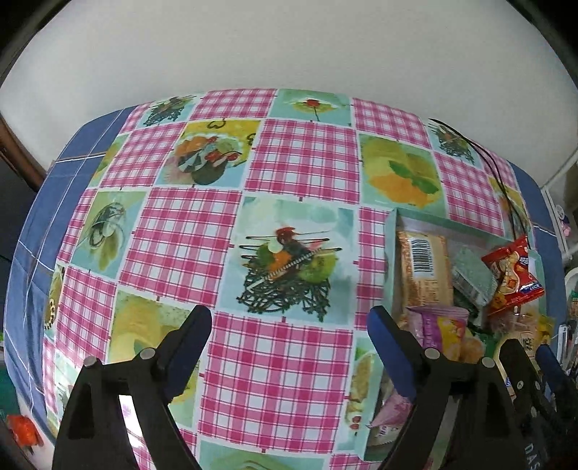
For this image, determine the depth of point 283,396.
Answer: 15.9 centimeters
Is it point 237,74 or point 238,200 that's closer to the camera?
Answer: Point 238,200
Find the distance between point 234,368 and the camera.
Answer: 16.8 centimeters
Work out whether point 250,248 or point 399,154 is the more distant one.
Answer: Point 399,154
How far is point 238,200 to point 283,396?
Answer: 19.5 centimeters
